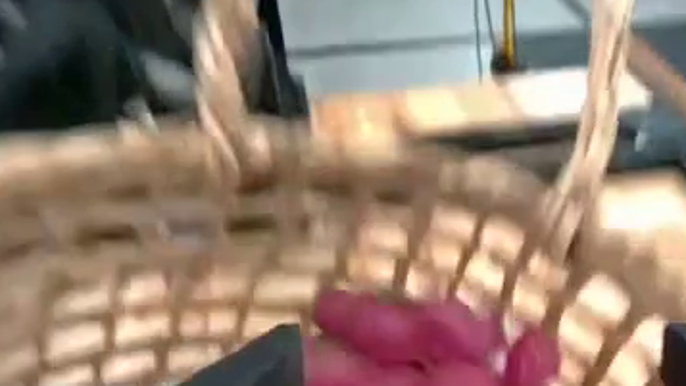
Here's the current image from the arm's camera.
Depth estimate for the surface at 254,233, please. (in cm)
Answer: 25 centimetres
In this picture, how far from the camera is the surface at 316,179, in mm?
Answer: 216 millimetres
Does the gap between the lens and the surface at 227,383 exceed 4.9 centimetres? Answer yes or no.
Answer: yes
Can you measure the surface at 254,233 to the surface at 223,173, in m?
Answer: 0.06 metres
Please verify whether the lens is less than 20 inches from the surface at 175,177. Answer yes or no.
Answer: yes
